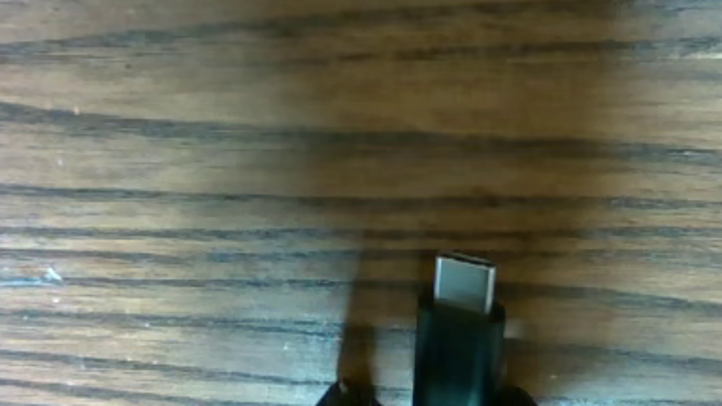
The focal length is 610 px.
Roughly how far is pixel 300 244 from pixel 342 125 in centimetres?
1.9

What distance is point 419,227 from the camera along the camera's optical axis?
3.35 inches

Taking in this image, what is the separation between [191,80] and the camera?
8.3 centimetres

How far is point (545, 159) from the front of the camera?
3.08 inches

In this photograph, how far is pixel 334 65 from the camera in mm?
78

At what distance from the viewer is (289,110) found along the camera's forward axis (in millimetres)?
82

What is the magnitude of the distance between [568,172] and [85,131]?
66 millimetres

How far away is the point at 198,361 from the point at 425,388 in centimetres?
3.7

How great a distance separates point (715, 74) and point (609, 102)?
0.01 meters

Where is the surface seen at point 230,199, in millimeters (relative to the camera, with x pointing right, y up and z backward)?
(-18, 1, -89)

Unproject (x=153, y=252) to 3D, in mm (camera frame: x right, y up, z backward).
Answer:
(-30, -7, -94)

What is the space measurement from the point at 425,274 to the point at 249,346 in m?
0.03

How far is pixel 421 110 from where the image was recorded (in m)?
0.08

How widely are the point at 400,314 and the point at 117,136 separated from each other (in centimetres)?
4.7

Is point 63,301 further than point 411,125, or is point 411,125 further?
point 63,301

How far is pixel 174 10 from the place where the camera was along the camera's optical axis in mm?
79

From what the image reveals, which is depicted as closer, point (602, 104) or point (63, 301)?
point (602, 104)

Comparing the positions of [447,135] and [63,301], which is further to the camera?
[63,301]

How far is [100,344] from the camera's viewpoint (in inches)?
4.06

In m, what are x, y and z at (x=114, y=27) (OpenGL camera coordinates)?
(-0.031, 0.022, -0.082)

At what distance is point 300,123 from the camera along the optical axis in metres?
0.08
